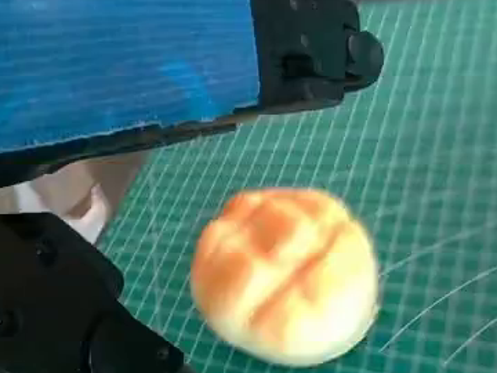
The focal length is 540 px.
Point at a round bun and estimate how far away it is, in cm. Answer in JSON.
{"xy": [286, 281], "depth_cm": 20.2}
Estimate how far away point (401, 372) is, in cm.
21.1
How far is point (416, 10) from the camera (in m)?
0.34
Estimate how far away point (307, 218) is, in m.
0.21
